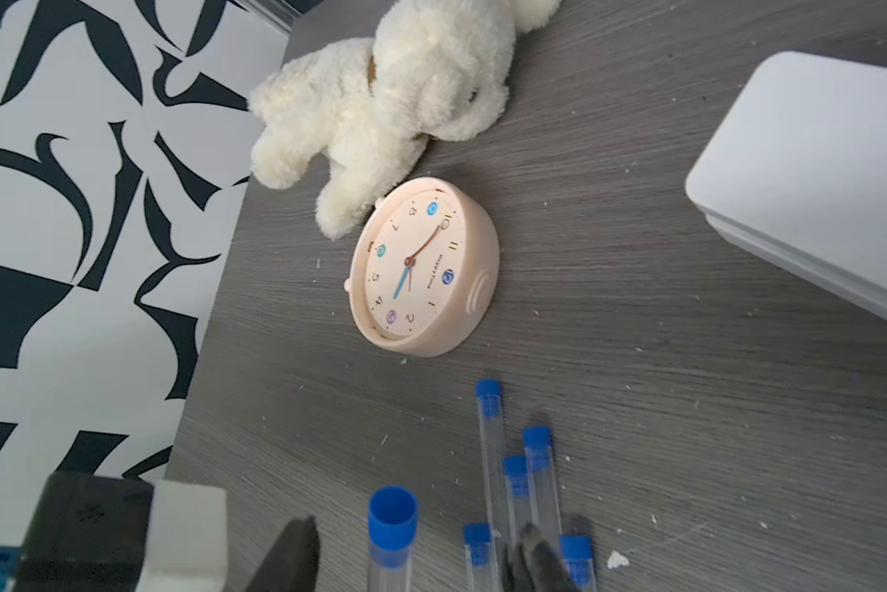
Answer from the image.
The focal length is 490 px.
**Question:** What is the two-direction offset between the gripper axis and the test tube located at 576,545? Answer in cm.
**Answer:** It's 7 centimetres right and 14 centimetres down.

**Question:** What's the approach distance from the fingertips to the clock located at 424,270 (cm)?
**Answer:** I'd say 25 centimetres.

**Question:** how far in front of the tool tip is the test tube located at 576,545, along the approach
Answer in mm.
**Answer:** 100 millimetres ahead.

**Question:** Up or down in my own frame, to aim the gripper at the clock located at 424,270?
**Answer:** The gripper should go down.

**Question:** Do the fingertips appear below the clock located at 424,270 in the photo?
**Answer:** Yes.

